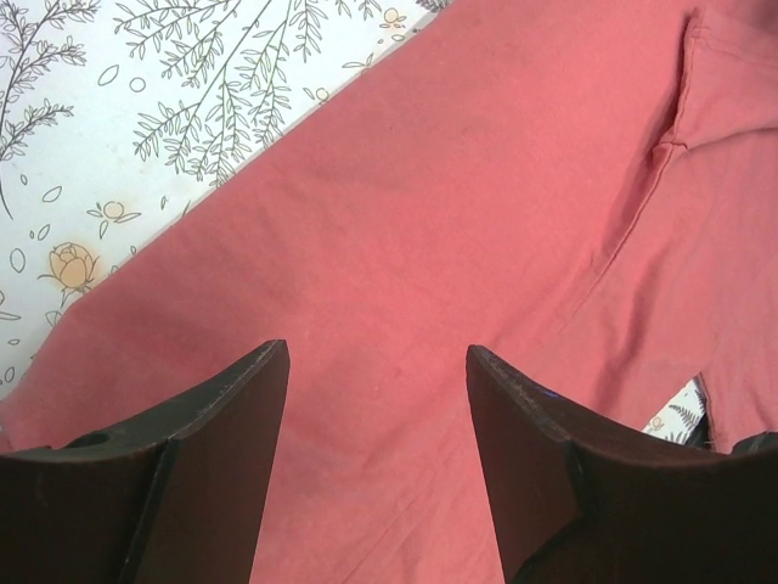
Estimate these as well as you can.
<question>How far is the fabric @ (528,189) from where the picture was taken? In centimeters, please.</question>
<answer>Approx. 27.6 centimeters.</answer>
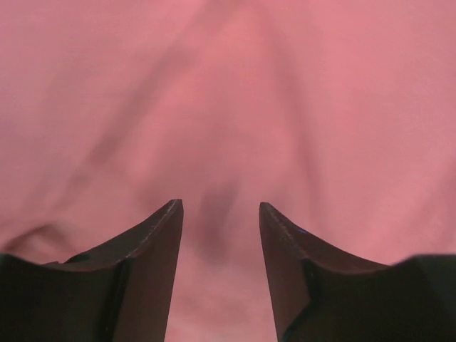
<question>How far is the fabric @ (311,107) from where the picture was taken? In centimeters, please.</question>
<answer>Approx. 16.4 centimeters.</answer>
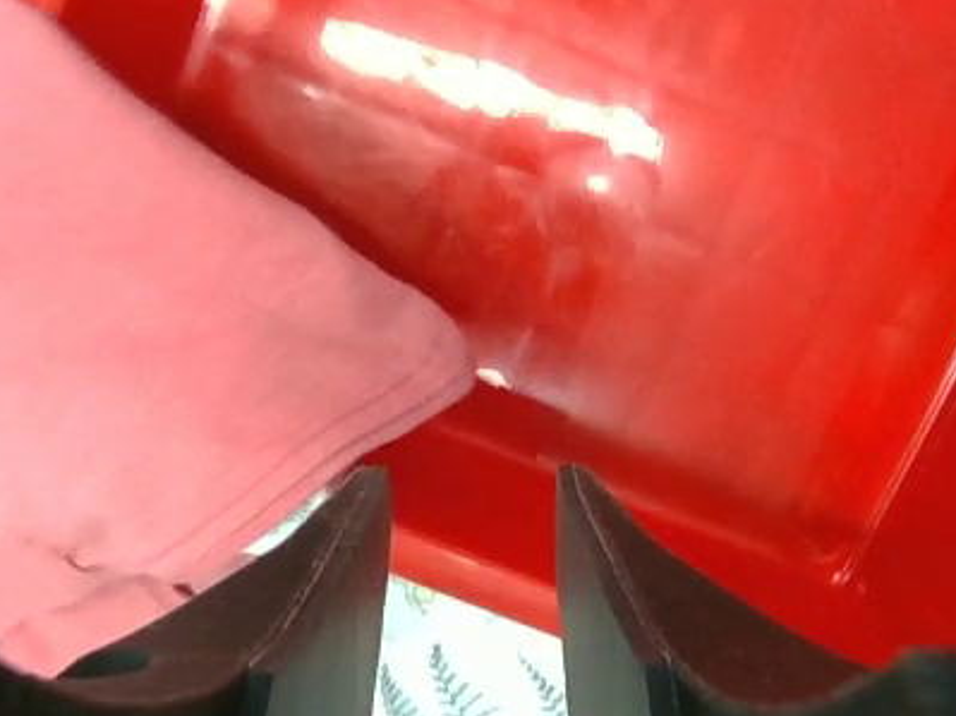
<question>How far is the fabric @ (39,362) from where the picture was taken? In centimeters, please.</question>
<answer>Approx. 21.8 centimeters.</answer>
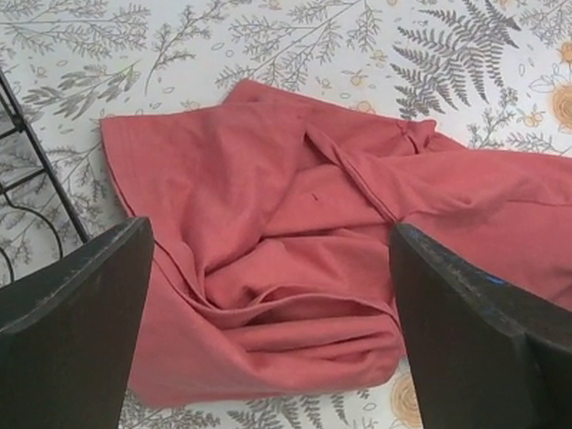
<question>How far is the cloth @ (273,192) from where the picture was taken? In centimeters, please.</question>
<answer>Approx. 39.7 centimeters.</answer>
